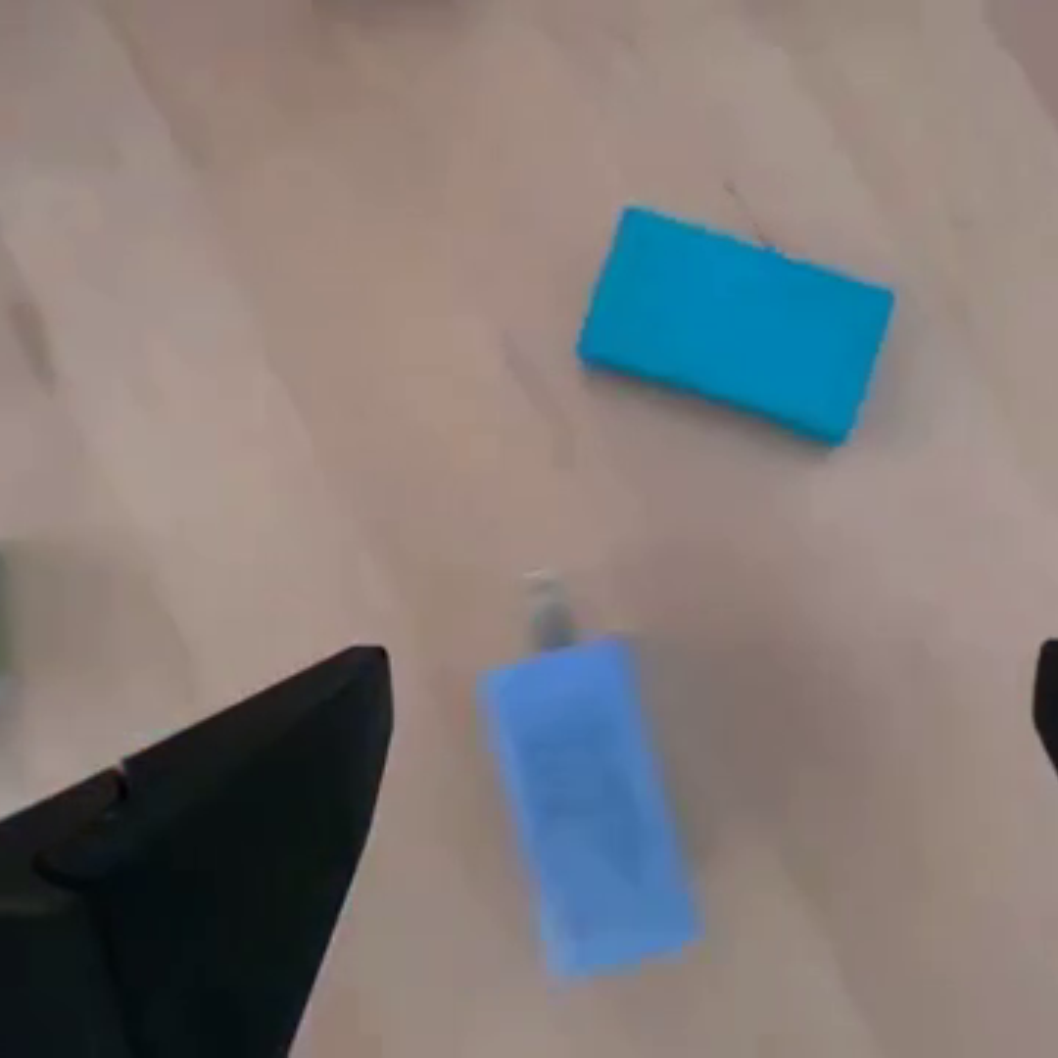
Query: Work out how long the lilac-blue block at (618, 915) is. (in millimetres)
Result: The longest measurement of the lilac-blue block at (618, 915) is around 54 millimetres.
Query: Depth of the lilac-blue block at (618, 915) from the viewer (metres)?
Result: The distance between the lens and the lilac-blue block at (618, 915) is 0.162 metres.
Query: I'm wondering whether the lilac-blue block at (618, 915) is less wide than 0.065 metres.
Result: yes
